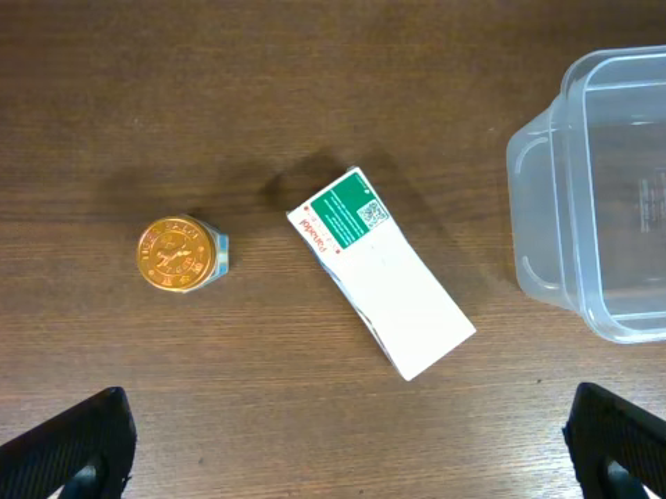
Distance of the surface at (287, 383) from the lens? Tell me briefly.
I'd say 29.0 cm.
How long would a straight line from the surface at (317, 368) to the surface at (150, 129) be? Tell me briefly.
About 18.6 cm apart.
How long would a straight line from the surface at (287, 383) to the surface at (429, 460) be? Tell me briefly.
They're about 10.6 cm apart.
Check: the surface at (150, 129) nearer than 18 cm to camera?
no
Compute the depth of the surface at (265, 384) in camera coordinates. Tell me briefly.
I'd estimate 29.0 cm.
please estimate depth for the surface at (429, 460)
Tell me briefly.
29.1 cm or so.
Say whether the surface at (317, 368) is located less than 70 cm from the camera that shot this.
yes
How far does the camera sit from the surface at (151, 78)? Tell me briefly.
About 29.2 cm from the camera.
